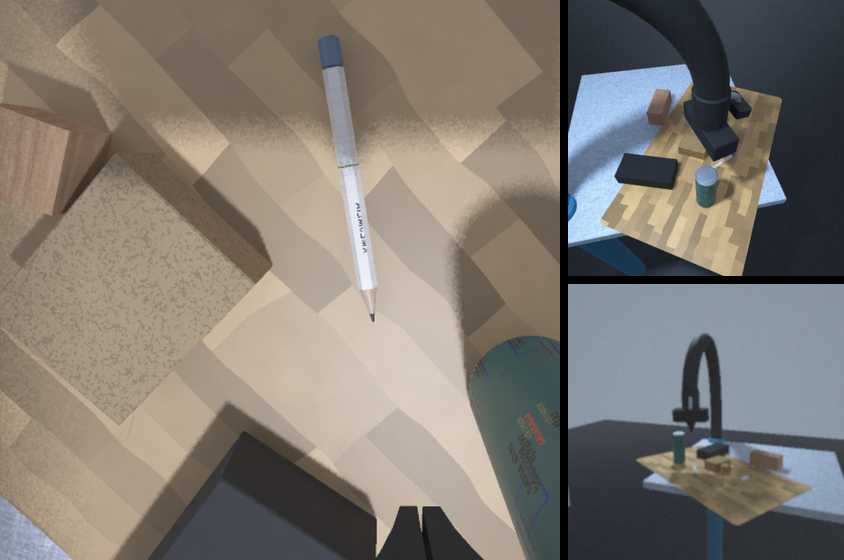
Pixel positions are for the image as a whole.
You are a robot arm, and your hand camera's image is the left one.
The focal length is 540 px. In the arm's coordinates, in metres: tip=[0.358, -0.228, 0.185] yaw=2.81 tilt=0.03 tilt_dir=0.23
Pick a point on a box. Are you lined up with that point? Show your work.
Box: at (127, 283)
Where the gripper would land: (394, 312)
Gap right in the picture ≈ -0.104 m
Gap up in the picture ≈ 0.020 m
Picture right, in the arm's axes = (cos(yaw), sin(yaw)) = (cos(2.81), sin(2.81)) = (-0.946, 0.326)
Picture up, in the arm's axes = (-sin(yaw), cos(yaw)) = (-0.326, -0.946)
Move = gap right · picture right + gap up · picture up = -0.104 · (-0.946, 0.326) + 0.020 · (-0.326, -0.946) = (0.092, -0.053) m
Target = tip + move = (0.358, -0.228) + (0.092, -0.053) = (0.450, -0.281) m
Length of the move = √(0.092² + (-0.053)²) = 0.106 m
Lined up (within 0.02 m)? 0.106 ≥ 0.02, so no
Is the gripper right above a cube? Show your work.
Cube: at (36, 156)
Where the gripper would land: (394, 312)
Gap right in the picture ≈ -0.136 m
Gap up in the picture ≈ 0.069 m
Picture right, in the arm's axes = (cos(yaw), sin(yaw)) = (cos(2.81), sin(2.81)) = (-0.946, 0.326)
Picture up, in the arm's axes = (-sin(yaw), cos(yaw)) = (-0.326, -0.946)
Move = gap right · picture right + gap up · picture up = -0.136 · (-0.946, 0.326) + 0.069 · (-0.326, -0.946) = (0.106, -0.110) m
Target = tip + move = (0.358, -0.228) + (0.106, -0.110) = (0.464, -0.338) m
Length of the move = √(0.106² + (-0.110)²) = 0.153 m
Lined up (within 0.02 m)? 0.153 ≥ 0.02, so no
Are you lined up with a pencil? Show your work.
Pencil: at (348, 168)
Where the gripper would land: (394, 312)
Gap right in the picture ≈ -0.021 m
Gap up in the picture ≈ 0.063 m
Picture right, in the arm's axes = (cos(yaw), sin(yaw)) = (cos(2.81), sin(2.81)) = (-0.946, 0.326)
Picture up, in the arm's axes = (-sin(yaw), cos(yaw)) = (-0.326, -0.946)
Move = gap right · picture right + gap up · picture up = -0.021 · (-0.946, 0.326) + 0.063 · (-0.326, -0.946) = (-0.001, -0.066) m
Target = tip + move = (0.358, -0.228) + (-0.001, -0.066) = (0.357, -0.294) m
Length of the move = √((-0.001)² + (-0.066)²) = 0.066 m
Lined up (within 0.02 m)? 0.066 ≥ 0.02, so no
